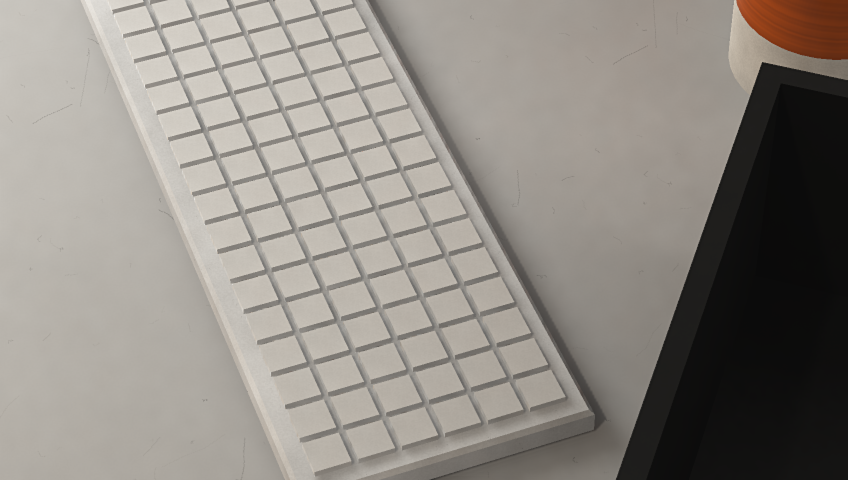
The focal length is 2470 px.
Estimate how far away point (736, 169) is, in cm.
98.0
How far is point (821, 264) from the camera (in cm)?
108.0
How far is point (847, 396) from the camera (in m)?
1.051
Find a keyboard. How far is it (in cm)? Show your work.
Position in the image: (336, 239)
Edges: (197, 274), (457, 163)
Apparent size = √((457 - 197)² + (274 - 163)²) = 283 px
Actual size ≈ 13.3 cm
Depth = focal length × actual size / apparent size = 2470 × 13.3 / 283 = 116.1 cm
